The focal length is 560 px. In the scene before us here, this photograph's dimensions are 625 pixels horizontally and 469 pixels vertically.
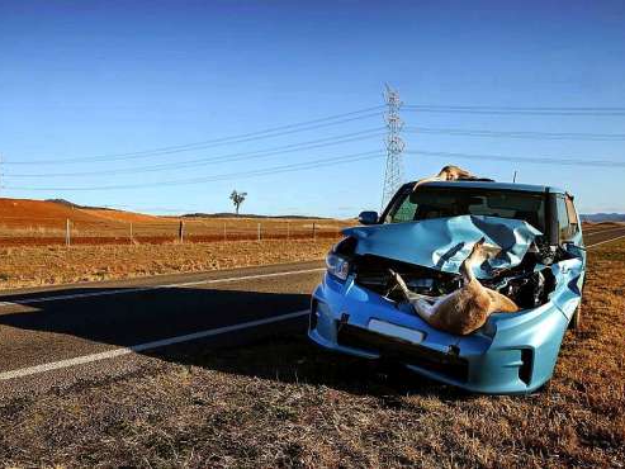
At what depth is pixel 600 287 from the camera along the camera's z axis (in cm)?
1010

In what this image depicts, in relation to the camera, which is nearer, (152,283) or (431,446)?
(431,446)

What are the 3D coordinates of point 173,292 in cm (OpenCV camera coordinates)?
(-219, 91, 873)

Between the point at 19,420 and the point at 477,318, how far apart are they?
278 centimetres

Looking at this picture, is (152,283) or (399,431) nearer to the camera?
(399,431)

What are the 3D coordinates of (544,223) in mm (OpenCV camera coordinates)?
(2312, -107, 5555)

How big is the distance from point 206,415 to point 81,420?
0.70m

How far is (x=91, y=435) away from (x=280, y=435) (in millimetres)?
1014

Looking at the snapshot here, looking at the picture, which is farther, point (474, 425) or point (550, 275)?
point (550, 275)

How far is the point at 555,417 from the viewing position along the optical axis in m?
3.38

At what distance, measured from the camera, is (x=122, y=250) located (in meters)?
24.4

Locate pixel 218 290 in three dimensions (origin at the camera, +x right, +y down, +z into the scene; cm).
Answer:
(-151, 91, 892)

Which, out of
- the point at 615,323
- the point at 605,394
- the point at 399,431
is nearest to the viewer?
the point at 399,431

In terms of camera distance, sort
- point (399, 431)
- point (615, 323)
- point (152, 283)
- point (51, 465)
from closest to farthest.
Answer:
point (51, 465) < point (399, 431) < point (615, 323) < point (152, 283)

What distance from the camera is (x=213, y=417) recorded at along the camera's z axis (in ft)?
10.8

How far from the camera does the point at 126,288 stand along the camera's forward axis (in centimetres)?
929

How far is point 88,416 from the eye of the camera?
327 centimetres

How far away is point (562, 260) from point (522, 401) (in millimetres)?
1467

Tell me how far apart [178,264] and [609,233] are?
44359 millimetres

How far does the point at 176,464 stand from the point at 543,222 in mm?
4335

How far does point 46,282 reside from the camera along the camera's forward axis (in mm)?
11020

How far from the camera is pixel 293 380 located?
4085 millimetres

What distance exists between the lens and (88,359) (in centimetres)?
466
